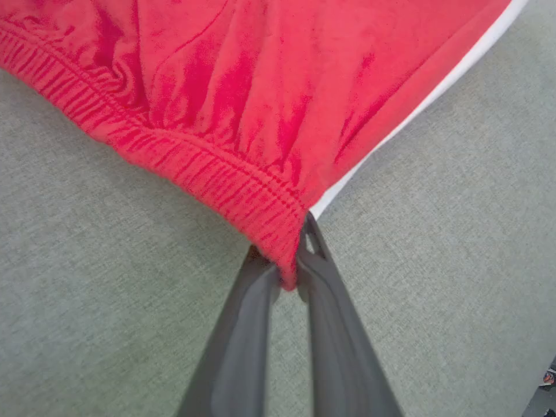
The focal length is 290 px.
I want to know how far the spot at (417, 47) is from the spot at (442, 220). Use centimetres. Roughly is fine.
10 centimetres.
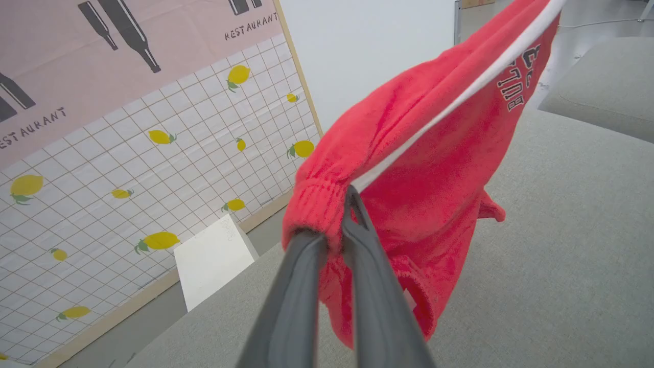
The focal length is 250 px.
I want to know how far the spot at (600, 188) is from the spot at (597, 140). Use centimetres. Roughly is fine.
15 centimetres.
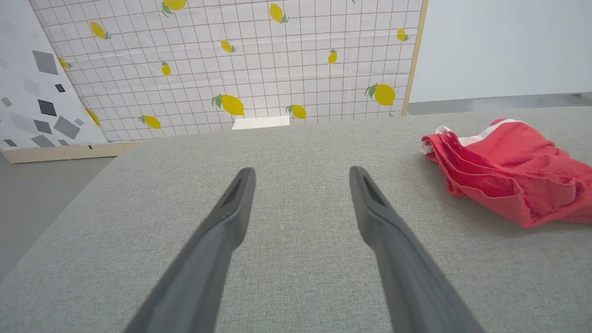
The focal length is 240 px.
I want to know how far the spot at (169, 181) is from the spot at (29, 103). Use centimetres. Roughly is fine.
110 centimetres.
